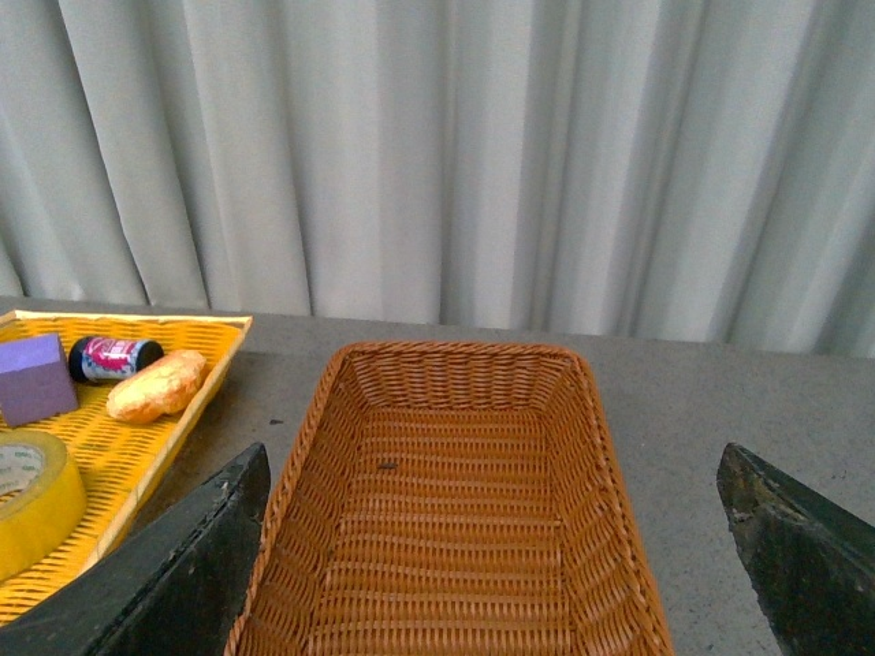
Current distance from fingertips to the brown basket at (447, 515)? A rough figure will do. 34 centimeters.
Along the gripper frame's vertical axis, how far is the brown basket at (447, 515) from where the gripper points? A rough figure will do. Down by 26 centimeters.
